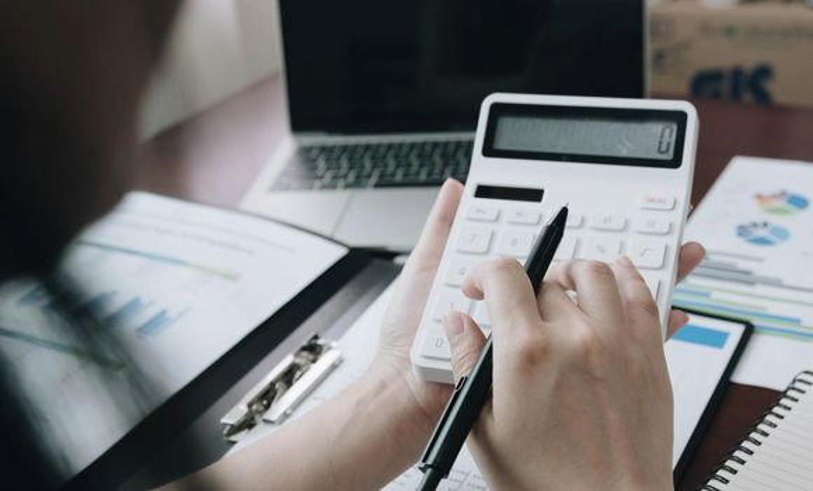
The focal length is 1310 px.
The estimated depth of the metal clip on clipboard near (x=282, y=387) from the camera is 743 millimetres.
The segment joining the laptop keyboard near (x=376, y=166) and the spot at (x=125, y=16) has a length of 623 millimetres.
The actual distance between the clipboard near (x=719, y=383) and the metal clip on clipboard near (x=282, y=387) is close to 243 millimetres.
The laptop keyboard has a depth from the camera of 1006 millimetres.
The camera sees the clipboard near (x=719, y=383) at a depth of 720 millimetres.
